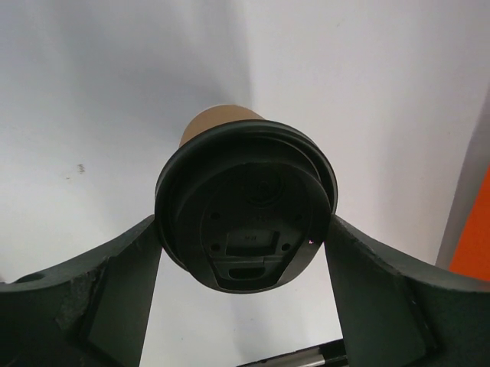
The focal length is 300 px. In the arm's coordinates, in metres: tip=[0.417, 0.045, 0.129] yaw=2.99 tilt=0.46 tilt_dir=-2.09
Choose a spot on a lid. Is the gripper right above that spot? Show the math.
Lid: pixel (245, 214)
Where the gripper would land: (243, 221)
Offset right in the picture ~ -0.002 m
Offset up in the picture ~ 0.015 m
Picture right, in the arm's axes = (cos(yaw), sin(yaw)) = (cos(2.99), sin(2.99)) = (-0.989, 0.151)
Picture up, in the arm's axes = (-sin(yaw), cos(yaw)) = (-0.151, -0.989)
Move = offset right * picture right + offset up * picture up = -0.002 * (-0.989, 0.151) + 0.015 * (-0.151, -0.989) = (0.000, -0.015) m
Target = tip + move = (0.417, 0.045) + (0.000, -0.015) = (0.417, 0.030) m
Distance to move = sqrt(0.000**2 + (-0.015)**2) = 0.015 m
Lined up (within 0.02 m)? 0.015 < 0.02, so yes
